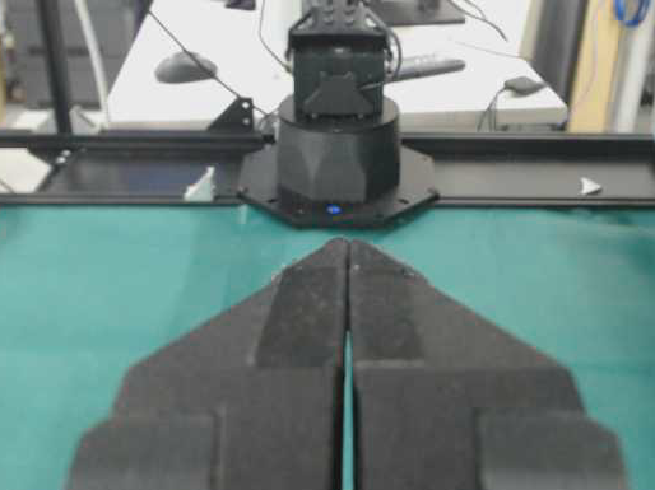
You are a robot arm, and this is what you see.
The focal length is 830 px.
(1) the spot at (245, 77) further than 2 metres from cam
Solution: No.
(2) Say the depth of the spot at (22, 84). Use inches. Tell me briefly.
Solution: In camera coordinates, the spot at (22, 84) has a depth of 123.9 inches.
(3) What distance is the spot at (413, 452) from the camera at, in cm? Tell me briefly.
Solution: Looking through the camera, the spot at (413, 452) is about 8.6 centimetres away.
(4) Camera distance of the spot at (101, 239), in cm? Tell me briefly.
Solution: The camera is separated from the spot at (101, 239) by 75.3 centimetres.
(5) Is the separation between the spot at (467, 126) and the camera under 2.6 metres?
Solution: Yes.
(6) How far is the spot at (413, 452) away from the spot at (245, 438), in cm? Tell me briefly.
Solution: The estimated distance from the spot at (245, 438) to the spot at (413, 452) is 1.8 centimetres.
